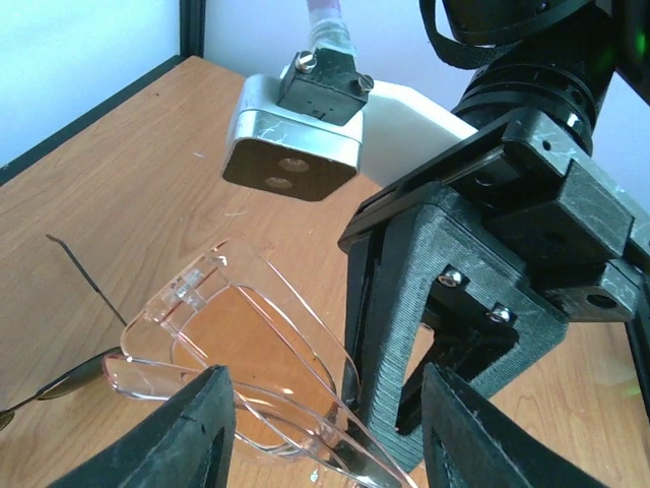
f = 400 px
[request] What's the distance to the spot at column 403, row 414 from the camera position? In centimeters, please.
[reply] Depth: 12.6 cm.
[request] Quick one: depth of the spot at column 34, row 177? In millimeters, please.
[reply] Close to 409 mm.
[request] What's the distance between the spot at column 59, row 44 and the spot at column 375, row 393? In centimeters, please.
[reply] Looks like 51.6 cm.
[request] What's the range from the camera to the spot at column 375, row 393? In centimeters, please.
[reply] The depth is 11.4 cm.
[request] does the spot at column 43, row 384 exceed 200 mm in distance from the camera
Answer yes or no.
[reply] Yes
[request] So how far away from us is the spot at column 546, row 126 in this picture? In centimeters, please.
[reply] The spot at column 546, row 126 sits about 10.5 cm away.
